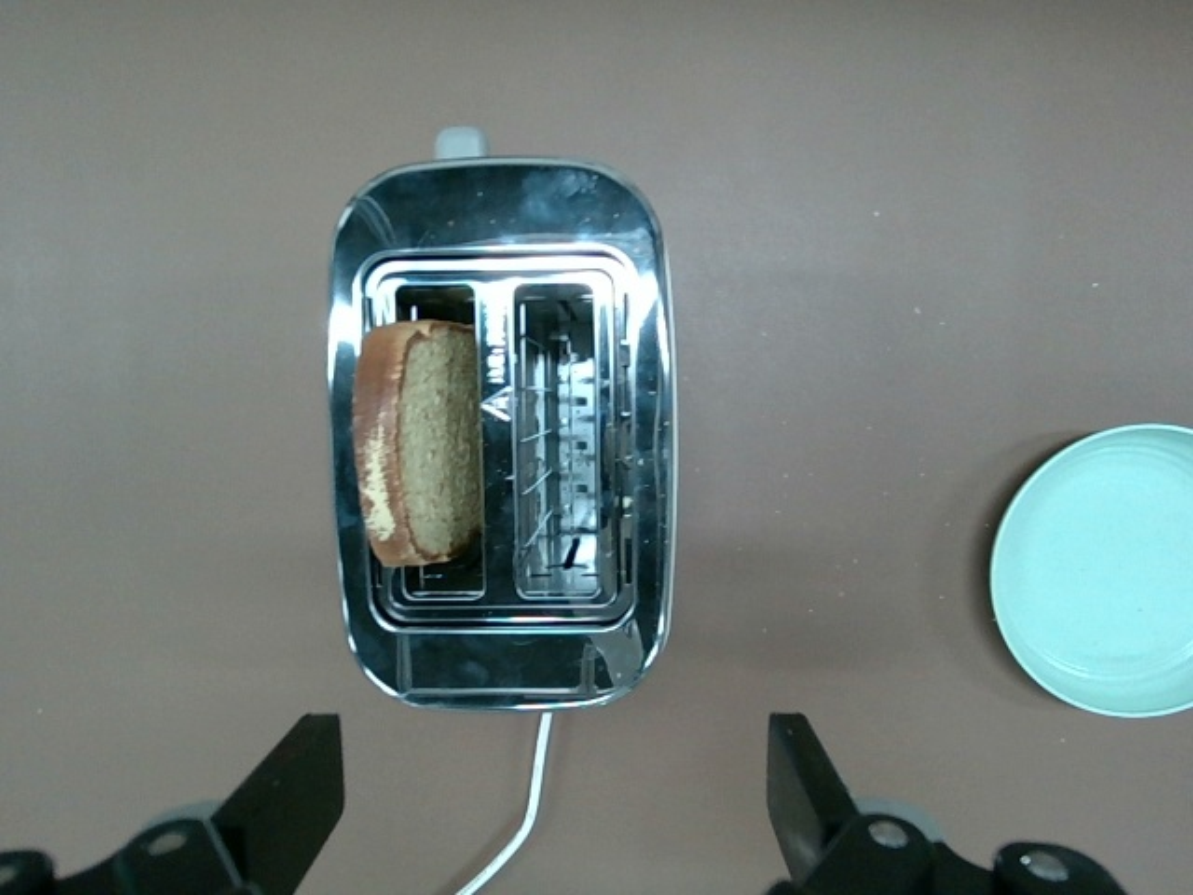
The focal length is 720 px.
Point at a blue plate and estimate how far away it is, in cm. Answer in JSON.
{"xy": [1091, 567], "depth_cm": 49.5}
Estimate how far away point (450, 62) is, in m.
0.484
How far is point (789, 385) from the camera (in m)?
0.495
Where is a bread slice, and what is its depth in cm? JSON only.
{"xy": [416, 392], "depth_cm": 29.3}
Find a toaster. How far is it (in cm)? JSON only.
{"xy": [528, 250], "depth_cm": 31.0}
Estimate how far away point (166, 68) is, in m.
0.487
